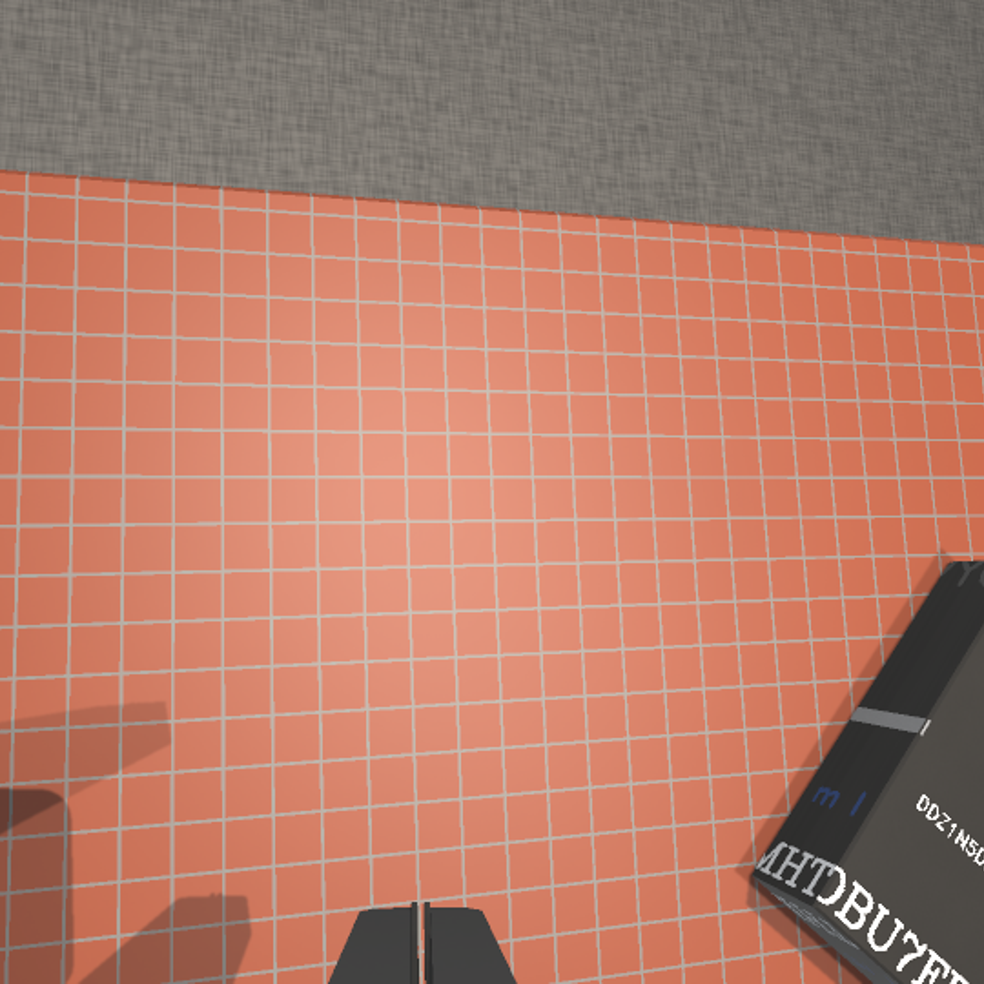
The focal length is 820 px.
Which way, and how far, should the hand shift sideways to be centered on the box seen at 941,797 (cm)?
The lateral shift required before the jaws line up with the box seen at 941,797 is 13.7 cm to the right.
Which way, and how far, should the hand shift sideways to be centered on the spot at 505,932 (cm)?
The lateral shift required before the jaws line up with the spot at 505,932 is 2.3 cm to the right.
Which way, and how far, should the hand shift sideways to be centered on the spot at 192,277 (cm)?
The lateral shift required before the jaws line up with the spot at 192,277 is 5.9 cm to the left.
